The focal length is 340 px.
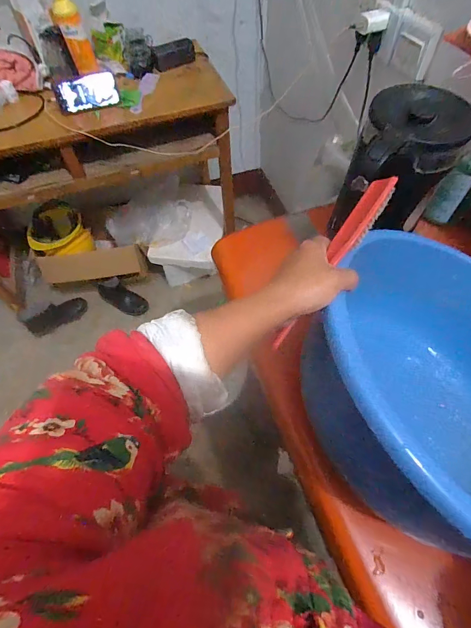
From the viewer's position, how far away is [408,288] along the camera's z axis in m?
0.51

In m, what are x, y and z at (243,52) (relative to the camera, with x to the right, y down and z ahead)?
(0.026, -0.805, 1.032)

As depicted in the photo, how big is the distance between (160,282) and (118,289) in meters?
0.16

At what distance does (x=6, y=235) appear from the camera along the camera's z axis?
3.741ft

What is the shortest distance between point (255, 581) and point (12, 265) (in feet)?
4.41

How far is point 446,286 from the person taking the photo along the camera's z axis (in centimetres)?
48.4

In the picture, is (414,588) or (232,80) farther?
(232,80)

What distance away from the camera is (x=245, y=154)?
1360 millimetres

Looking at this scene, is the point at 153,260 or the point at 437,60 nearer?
the point at 437,60

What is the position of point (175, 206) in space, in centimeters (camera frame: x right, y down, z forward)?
(-22.7, -40.5, 125.9)

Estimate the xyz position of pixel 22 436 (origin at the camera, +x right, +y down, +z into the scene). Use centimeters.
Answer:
(-11.4, 6.6, 17.9)

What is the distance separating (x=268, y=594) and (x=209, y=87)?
1004 millimetres

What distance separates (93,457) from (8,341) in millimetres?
1311

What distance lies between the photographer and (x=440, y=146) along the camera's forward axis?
0.41m

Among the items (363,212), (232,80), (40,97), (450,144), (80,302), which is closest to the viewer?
(363,212)

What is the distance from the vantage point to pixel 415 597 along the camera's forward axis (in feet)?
1.19

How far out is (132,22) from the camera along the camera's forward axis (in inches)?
34.14

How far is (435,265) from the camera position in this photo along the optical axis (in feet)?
1.59

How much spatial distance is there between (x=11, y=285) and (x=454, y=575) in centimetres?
140.4

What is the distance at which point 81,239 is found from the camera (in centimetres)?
125.6

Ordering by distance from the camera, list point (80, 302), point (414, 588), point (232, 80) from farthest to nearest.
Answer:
1. point (80, 302)
2. point (232, 80)
3. point (414, 588)

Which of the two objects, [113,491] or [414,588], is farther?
[414,588]

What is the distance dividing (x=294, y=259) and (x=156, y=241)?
1.02m
